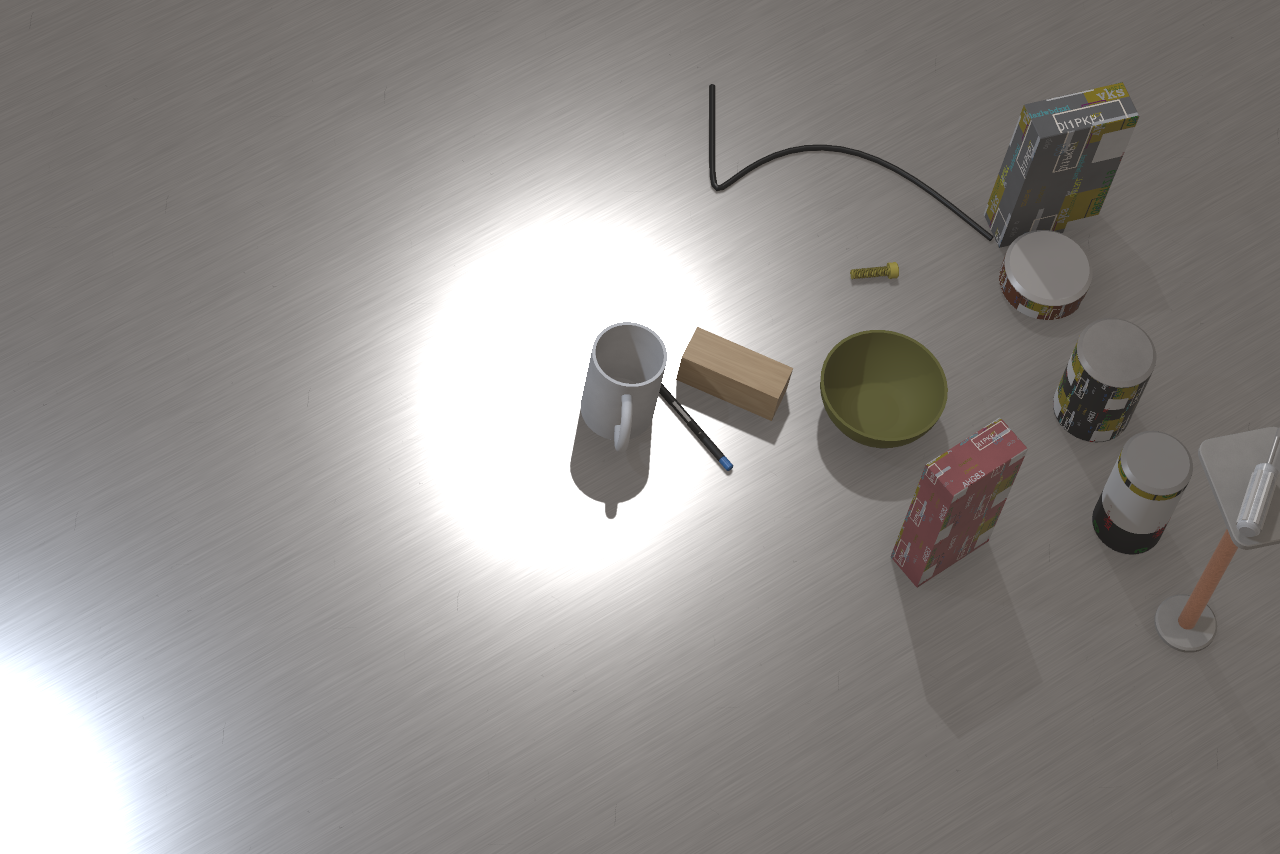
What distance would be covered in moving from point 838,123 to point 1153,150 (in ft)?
1.026

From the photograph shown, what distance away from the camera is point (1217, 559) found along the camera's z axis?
324.7 cm

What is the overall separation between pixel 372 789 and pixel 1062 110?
0.892 m

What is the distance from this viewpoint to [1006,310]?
3.517 metres

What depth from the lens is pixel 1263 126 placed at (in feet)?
12.016

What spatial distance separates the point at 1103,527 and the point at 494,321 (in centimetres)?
59.3

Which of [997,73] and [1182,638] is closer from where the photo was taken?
[1182,638]

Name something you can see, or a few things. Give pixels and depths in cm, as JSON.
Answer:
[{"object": "mug", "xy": [623, 382], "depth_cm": 342.0}, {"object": "bolt", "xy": [876, 271], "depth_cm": 350.7}]

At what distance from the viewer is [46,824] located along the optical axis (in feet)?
10.294

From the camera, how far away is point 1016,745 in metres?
3.287

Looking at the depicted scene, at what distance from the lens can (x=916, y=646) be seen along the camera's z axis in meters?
3.324

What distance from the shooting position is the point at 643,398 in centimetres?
333.5

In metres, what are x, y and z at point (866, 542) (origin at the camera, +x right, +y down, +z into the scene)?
(0.206, 0.105, 3.372)

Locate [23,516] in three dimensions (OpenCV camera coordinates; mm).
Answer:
(-546, 79, 3281)

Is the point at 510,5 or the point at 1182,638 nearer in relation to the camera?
the point at 1182,638

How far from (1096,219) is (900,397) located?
288mm

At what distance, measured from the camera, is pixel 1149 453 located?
3.312 meters
